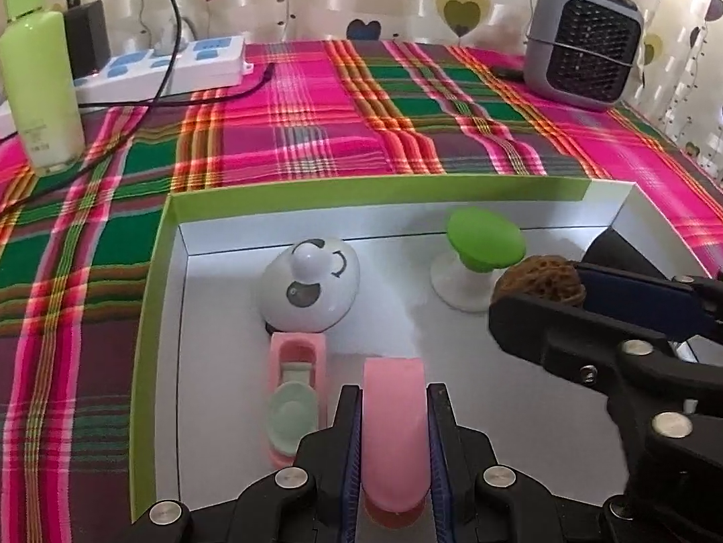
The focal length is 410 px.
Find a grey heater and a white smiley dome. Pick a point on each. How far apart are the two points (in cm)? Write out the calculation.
Grey heater: at (584, 30), depth: about 29.3 cm
White smiley dome: at (313, 281), depth: about 14.2 cm
Gap in the image plane: about 31.1 cm
Depth gap = 29.3 - 14.2 = 15.1 cm
Total distance = sqrt(gap in the image plane^2 + depth gap^2) = sqrt(31.1^2 + 15.1^2) = 34.6 cm
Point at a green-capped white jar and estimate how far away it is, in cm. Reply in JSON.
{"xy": [482, 252], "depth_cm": 15.2}
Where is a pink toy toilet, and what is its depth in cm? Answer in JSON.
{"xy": [295, 385], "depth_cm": 11.5}
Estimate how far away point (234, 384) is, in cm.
13.5
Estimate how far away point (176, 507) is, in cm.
6.4
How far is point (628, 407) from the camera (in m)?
0.070
